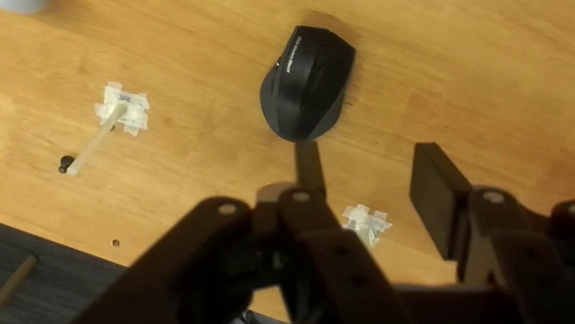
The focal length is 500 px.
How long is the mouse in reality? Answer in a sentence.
It's about 9.6 centimeters long.
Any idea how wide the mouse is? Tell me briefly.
6.6 centimeters, roughly.
